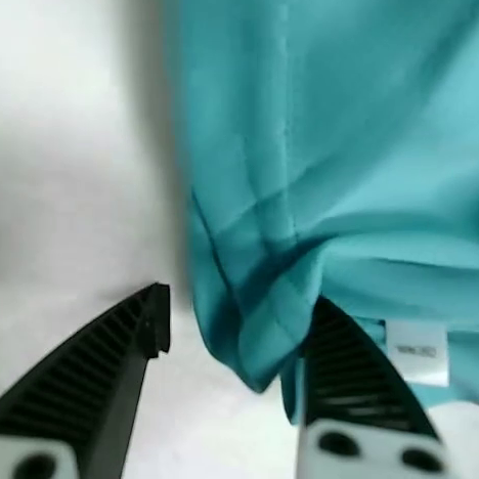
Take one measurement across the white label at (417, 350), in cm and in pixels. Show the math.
Actual size ≈ 1.8 cm
Edge pixels: (417, 321), (417, 383)
Size in the image = 383 - 321 = 62 px
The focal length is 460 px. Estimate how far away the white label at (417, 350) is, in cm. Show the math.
Distance = focal length * actual size / size in the image = 460 * 1.8 / 62 = 13.4 cm
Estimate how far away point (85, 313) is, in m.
0.128
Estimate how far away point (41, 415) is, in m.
0.084
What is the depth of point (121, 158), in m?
0.106
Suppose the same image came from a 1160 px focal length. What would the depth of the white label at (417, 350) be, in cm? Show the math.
Distance = focal length * actual size / size in the image = 1160 * 1.8 / 62 = 33.7 cm
